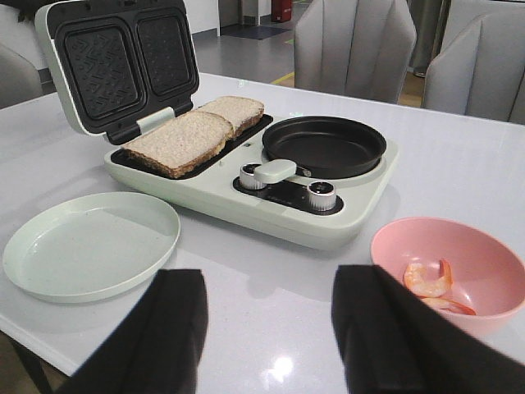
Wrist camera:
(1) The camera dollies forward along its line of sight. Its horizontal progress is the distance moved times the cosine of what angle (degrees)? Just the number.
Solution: 32
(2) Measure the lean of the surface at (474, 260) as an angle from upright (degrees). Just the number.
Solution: 32
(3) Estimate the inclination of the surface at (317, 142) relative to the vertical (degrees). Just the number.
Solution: 88
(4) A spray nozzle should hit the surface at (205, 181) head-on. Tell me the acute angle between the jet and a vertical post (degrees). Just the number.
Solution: 0
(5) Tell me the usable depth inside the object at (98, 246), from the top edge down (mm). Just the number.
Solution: 17
